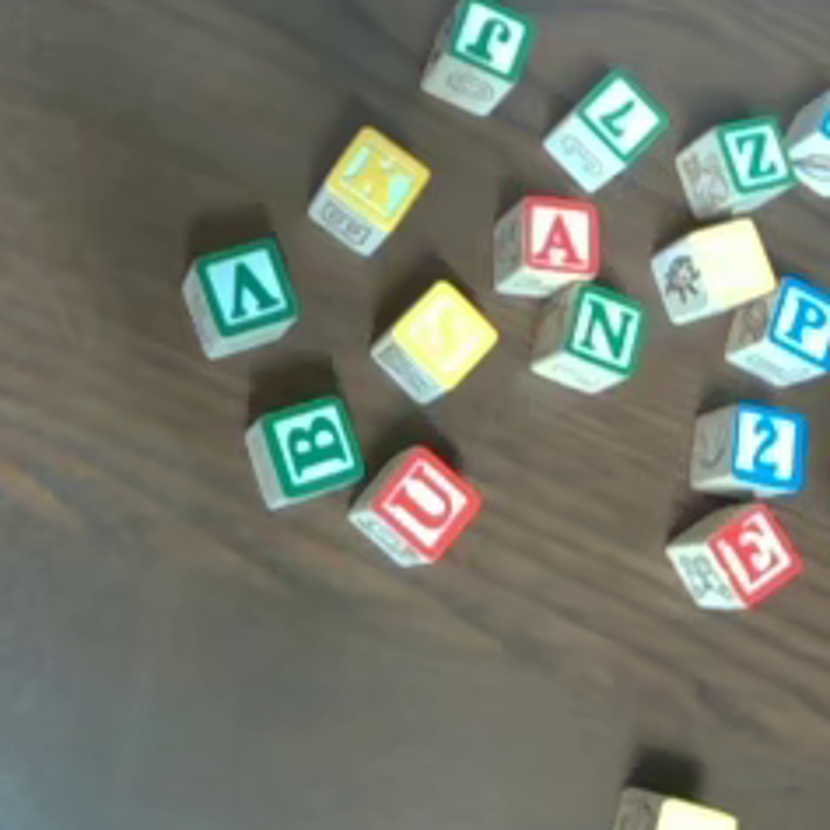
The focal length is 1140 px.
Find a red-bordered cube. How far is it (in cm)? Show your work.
Pixel: (411, 513)
Edges: (383, 545), (451, 469)
Apparent size = √((451 − 383)² + (545 − 469)²) = 102 px
Actual size ≈ 3.5 cm
Depth = focal length × actual size ÷ apparent size = 1140 × 3.5 ÷ 102 = 39.1 cm
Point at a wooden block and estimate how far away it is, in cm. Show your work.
Pixel: (372, 183)
Edges: (335, 237), (402, 147)
Apparent size = √((402 − 335)² + (237 − 147)²) = 112 px
Actual size ≈ 4.1 cm
Depth = focal length × actual size ÷ apparent size = 1140 × 4.1 ÷ 112 = 41.7 cm
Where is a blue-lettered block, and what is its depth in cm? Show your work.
Pixel: (786, 337)
Edges: (767, 381), (810, 285)
Apparent size = √((810 − 767)² + (381 − 285)²) = 105 px
Actual size ≈ 4.1 cm
Depth = focal length × actual size ÷ apparent size = 1140 × 4.1 ÷ 105 = 44.5 cm
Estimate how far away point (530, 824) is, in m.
0.414
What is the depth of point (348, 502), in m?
0.421
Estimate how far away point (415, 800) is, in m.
0.406
